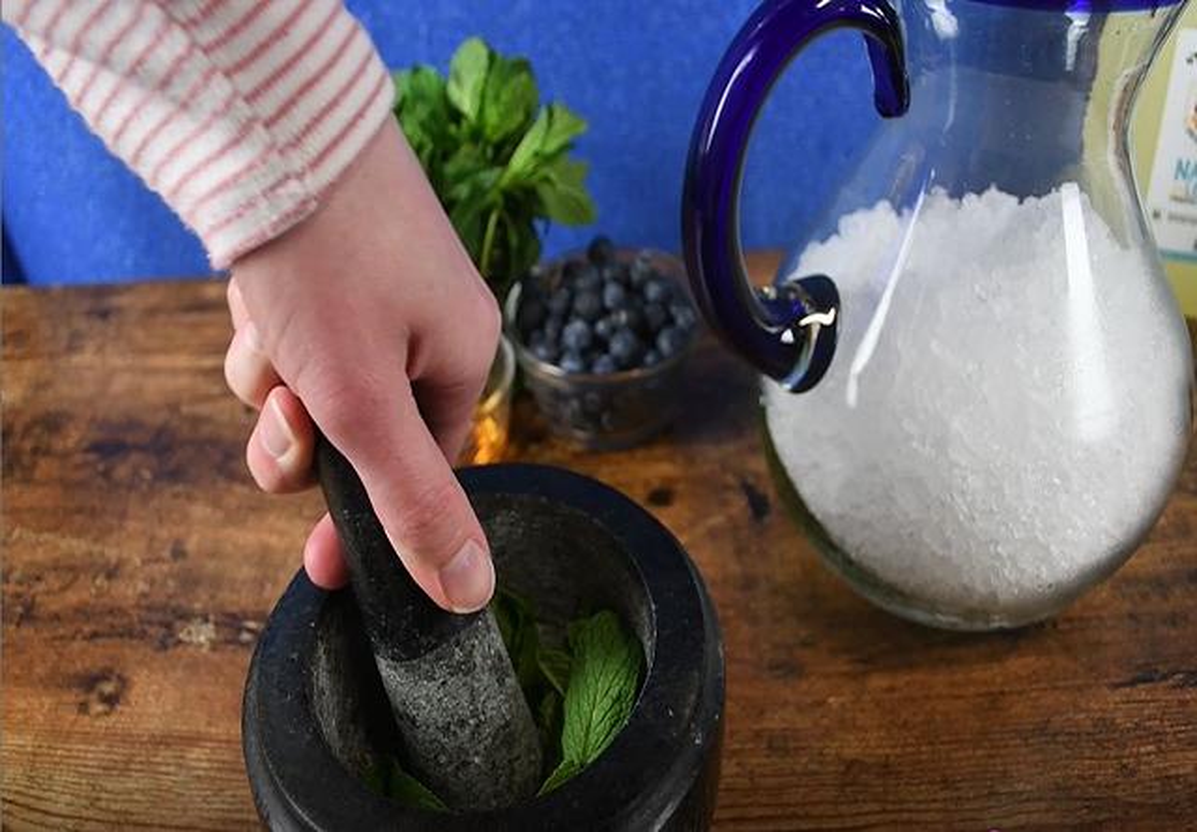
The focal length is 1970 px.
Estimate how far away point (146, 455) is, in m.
0.83
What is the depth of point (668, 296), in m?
0.85
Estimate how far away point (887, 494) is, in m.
0.66
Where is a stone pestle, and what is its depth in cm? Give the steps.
Location: (432, 664)
Endpoints: (317, 440), (511, 803)
Apparent size = √((511 - 317)² + (803 - 440)²) = 412 px
Physical size ≈ 12.7 cm
Depth = focal length × physical size / apparent size = 1970 × 12.7 / 412 = 60.7 cm
